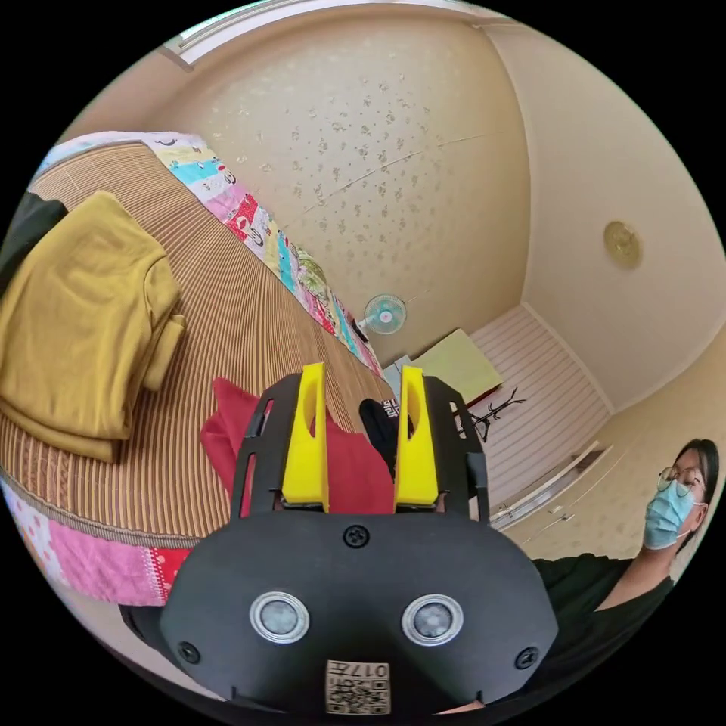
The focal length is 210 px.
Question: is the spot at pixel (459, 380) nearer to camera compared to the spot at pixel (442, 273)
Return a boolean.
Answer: False

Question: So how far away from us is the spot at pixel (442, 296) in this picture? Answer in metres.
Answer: Approximately 2.80 metres.

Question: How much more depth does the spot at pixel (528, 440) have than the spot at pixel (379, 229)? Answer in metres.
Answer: Approximately 0.56 metres.

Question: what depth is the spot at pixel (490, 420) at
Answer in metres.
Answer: Approximately 2.87 metres.

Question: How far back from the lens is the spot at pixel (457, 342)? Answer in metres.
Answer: Approximately 3.23 metres.

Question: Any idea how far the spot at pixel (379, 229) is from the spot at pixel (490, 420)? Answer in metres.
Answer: Approximately 2.95 metres.

